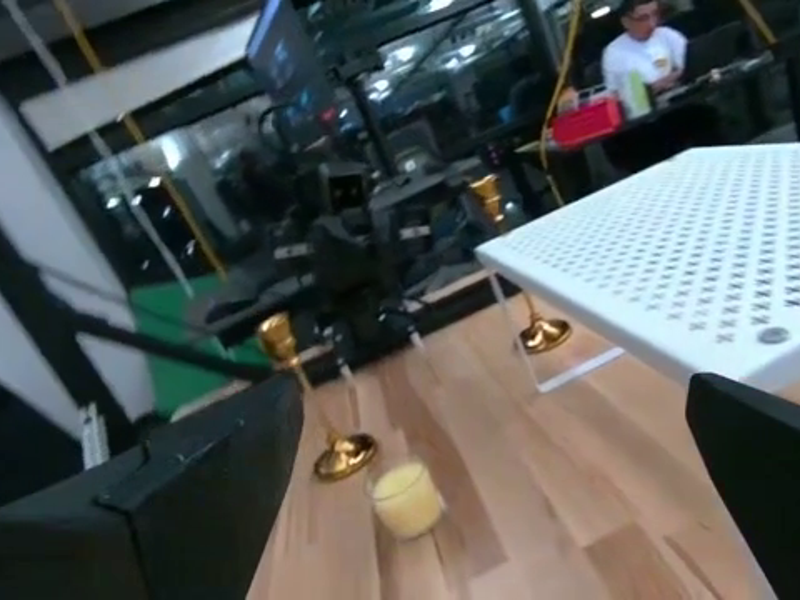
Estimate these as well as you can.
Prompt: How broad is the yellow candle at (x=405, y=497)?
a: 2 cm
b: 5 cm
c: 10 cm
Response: b

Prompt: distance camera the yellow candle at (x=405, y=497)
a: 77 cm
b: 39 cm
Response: b

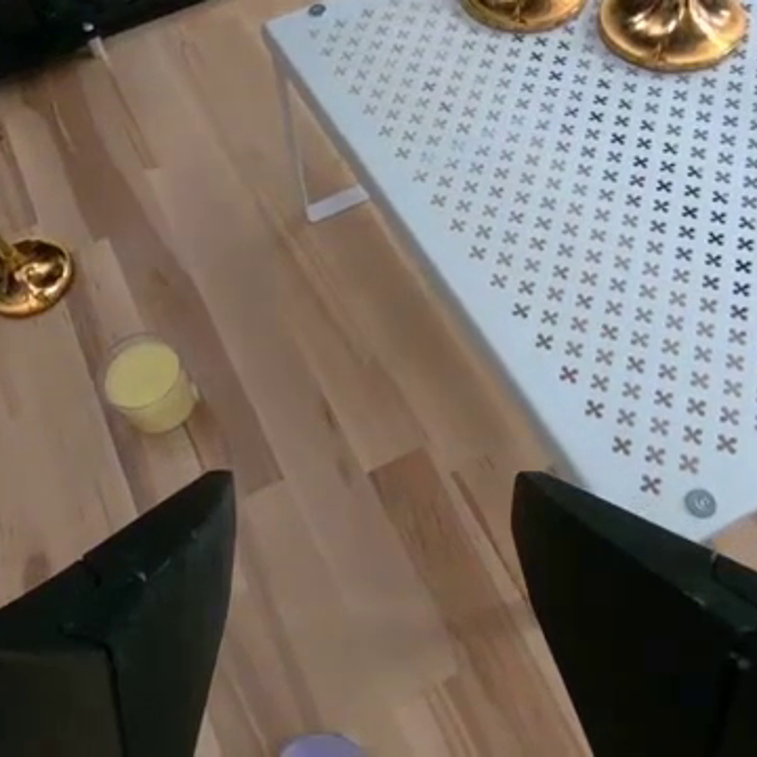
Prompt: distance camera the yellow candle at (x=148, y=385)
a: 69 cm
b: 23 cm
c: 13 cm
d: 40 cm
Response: d

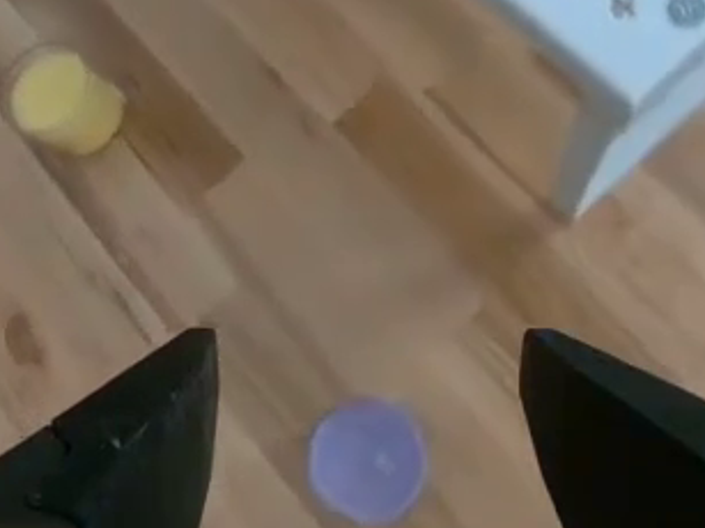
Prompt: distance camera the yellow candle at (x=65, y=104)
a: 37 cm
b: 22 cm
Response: a

